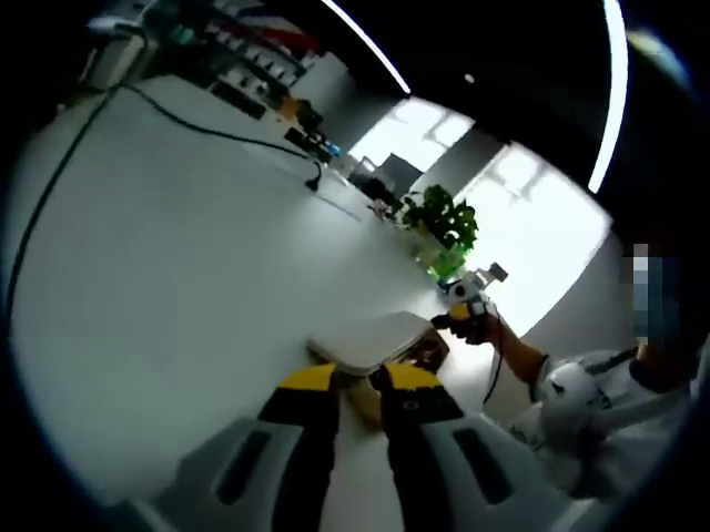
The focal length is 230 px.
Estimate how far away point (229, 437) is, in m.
0.047
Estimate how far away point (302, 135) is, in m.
2.563
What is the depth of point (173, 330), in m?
0.090
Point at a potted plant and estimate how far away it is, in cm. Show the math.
Location: (447, 226)
Endpoints: (406, 195), (465, 254)
Apparent size = sqrt((465 - 406)**2 + (254 - 195)**2) = 83 px
Real size ~ 37.5 cm
Depth = focal length * real size / apparent size = 230 * 37.5 / 83 = 103.9 cm
